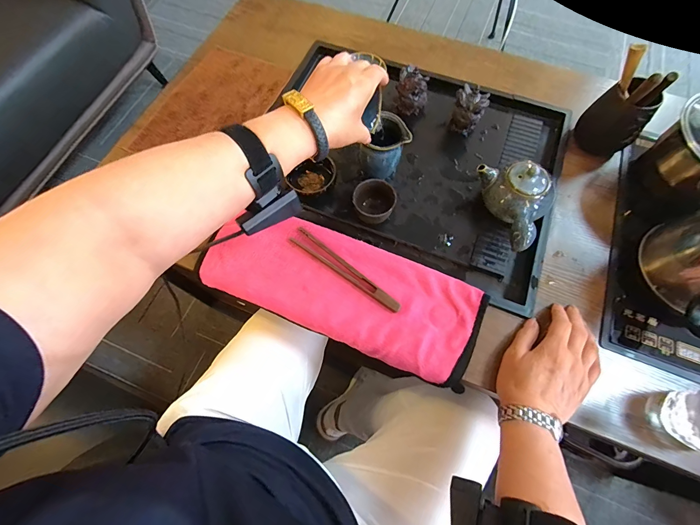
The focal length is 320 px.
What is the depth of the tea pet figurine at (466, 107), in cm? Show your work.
Edges: (477, 87), (457, 133)
Actual size ≈ 8.1 cm
Size in the image = sqrt((477 - 457)^2 + (133 - 87)^2) = 50 px
Depth = focal length * actual size / size in the image = 320 * 8.1 / 50 = 51.8 cm
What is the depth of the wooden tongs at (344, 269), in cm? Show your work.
Edges: (290, 236), (398, 311)
Actual size ≈ 17.7 cm
Size in the image = sqrt((398 - 290)^2 + (311 - 236)^2) = 131 px
Depth = focal length * actual size / size in the image = 320 * 17.7 / 131 = 43.2 cm
